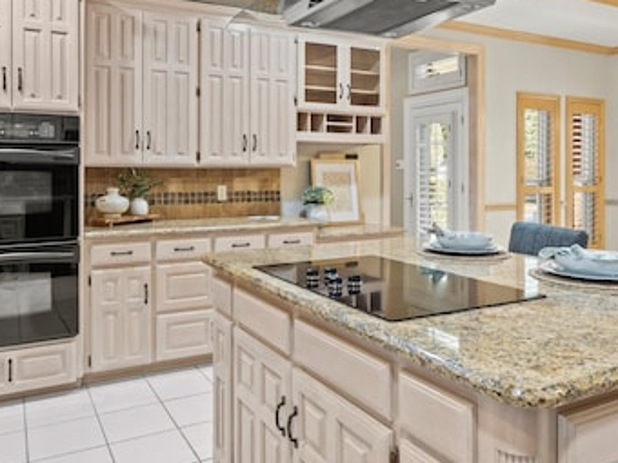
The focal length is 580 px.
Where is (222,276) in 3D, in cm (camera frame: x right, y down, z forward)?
(-36, 18, 239)

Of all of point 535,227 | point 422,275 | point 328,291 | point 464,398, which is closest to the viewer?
point 464,398

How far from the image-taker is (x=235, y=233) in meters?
3.91

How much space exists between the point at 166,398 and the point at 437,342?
2.51 metres

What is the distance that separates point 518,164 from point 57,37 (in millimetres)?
4735

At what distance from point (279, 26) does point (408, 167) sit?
4632 mm

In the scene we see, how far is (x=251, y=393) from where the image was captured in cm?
216

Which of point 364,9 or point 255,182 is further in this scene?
point 255,182

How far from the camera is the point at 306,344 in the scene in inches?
69.6

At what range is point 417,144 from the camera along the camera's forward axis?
6.63m

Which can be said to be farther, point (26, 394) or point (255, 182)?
point (255, 182)

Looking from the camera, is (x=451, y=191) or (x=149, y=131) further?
(x=451, y=191)

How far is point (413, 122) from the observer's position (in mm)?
6622

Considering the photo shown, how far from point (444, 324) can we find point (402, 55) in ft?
19.1

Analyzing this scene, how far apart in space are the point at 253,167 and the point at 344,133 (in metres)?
0.81

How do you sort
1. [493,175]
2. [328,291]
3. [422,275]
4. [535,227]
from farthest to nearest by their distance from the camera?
1. [493,175]
2. [535,227]
3. [422,275]
4. [328,291]

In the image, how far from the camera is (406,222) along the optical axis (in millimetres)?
6768

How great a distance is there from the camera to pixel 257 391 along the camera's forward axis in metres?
2.11

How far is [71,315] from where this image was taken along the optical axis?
341 centimetres

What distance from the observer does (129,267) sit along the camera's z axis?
3602 millimetres

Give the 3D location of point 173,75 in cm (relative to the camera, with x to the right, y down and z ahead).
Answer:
(-94, -108, 383)

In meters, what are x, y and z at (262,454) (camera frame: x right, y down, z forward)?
(-0.17, 0.78, 2.11)

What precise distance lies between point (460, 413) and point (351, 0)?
1315mm
